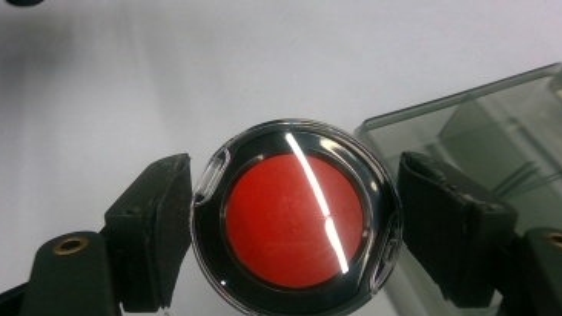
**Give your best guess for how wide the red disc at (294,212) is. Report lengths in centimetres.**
3.5 centimetres wide.

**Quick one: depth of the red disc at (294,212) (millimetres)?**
I'd say 86 millimetres.

